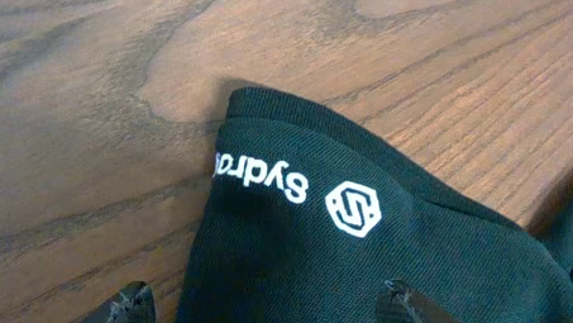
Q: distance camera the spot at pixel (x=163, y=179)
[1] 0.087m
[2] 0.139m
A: 2
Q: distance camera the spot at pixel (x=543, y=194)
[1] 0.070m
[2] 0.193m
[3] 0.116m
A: 2
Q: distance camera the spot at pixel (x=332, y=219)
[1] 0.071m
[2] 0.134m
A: 2
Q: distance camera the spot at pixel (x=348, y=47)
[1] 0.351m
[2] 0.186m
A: 2
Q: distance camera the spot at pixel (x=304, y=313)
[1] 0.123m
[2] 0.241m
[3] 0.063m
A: 1
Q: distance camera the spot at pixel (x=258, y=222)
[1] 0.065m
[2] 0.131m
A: 2
